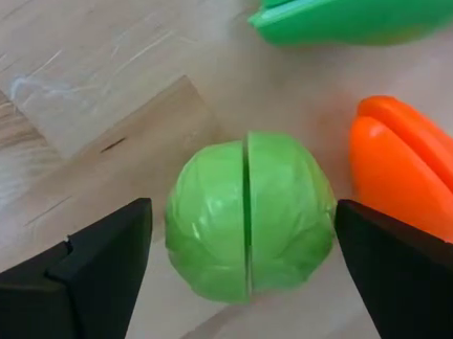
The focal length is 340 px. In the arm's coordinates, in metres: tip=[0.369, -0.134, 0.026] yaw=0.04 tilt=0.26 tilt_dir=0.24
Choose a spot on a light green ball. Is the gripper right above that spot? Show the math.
Light green ball: pixel (250, 219)
Where the gripper would land: (246, 213)
Offset right in the image ≈ -0.007 m
Offset up in the image ≈ 0.009 m
Image right, in the arm's axes = (cos(yaw), sin(yaw)) = (cos(0.04), sin(0.04)) = (0.999, 0.040)
Image up, in the arm's axes = (-sin(yaw), cos(yaw)) = (-0.040, 0.999)
Move = offset right × image right + offset up × image up = -0.007 × (0.999, 0.040) + 0.009 × (-0.040, 0.999) = (-0.007, 0.009) m
Target = tip + move = (0.369, -0.134) + (-0.007, 0.009) = (0.362, -0.125) m
Distance to move = √((-0.007)² + 0.009²) = 0.011 m
Lined up (within 0.02 m)? 0.011 < 0.02, so yes
